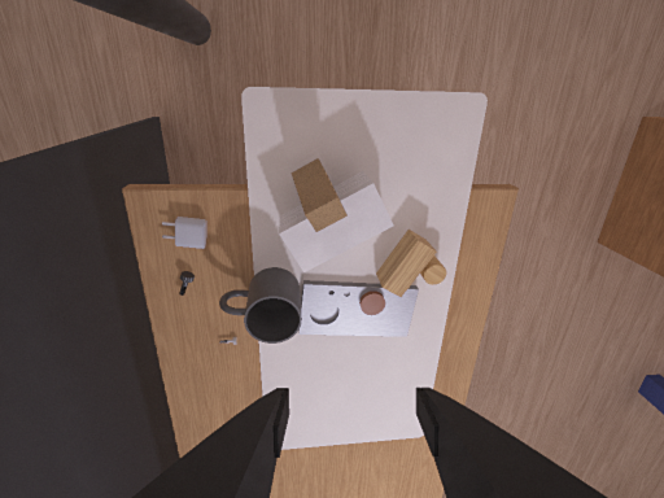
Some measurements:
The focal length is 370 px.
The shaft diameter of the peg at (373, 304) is 3.9 cm.
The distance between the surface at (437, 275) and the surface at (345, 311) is 15.1 cm.
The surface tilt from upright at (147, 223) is 90°.
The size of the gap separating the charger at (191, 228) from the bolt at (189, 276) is 4.3 cm.
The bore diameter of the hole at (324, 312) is 4.6 cm.
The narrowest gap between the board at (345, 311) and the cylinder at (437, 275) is 2.3 cm.
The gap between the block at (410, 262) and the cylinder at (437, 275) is 0.9 cm.
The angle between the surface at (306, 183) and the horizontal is 74°.
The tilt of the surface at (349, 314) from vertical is 90°.
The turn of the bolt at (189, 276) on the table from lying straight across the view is 66°.
